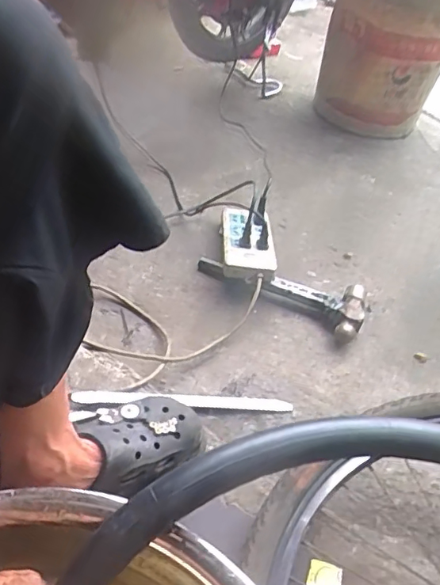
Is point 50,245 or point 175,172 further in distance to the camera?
point 175,172

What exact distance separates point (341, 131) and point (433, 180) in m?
0.264

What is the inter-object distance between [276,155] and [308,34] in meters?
0.788

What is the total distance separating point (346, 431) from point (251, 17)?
1117 millimetres

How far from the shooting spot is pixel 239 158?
1.160 m

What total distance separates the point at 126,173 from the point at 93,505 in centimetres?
27.2

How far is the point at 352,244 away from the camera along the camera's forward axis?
999 mm

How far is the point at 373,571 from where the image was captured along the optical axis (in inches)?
21.48

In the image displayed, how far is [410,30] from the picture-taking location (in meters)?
1.163

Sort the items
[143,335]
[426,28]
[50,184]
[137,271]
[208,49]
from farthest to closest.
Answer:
[208,49] → [426,28] → [137,271] → [143,335] → [50,184]

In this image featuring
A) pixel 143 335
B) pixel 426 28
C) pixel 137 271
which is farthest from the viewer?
pixel 426 28

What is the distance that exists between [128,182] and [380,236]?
0.742 meters

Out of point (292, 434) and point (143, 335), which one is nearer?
point (292, 434)

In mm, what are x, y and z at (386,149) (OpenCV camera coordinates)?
(376, -323, 1238)

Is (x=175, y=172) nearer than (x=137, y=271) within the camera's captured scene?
No

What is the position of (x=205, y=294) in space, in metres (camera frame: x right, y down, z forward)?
(-0.025, 0.005, 0.879)

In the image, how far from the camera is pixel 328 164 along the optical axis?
4.002ft

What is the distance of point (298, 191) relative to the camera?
110.0 centimetres

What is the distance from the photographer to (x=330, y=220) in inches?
40.94

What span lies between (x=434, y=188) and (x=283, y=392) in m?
0.675

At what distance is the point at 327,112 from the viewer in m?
1.356

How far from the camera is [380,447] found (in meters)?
0.446

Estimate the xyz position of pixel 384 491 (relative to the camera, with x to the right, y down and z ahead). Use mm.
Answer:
(200, 243, 629)
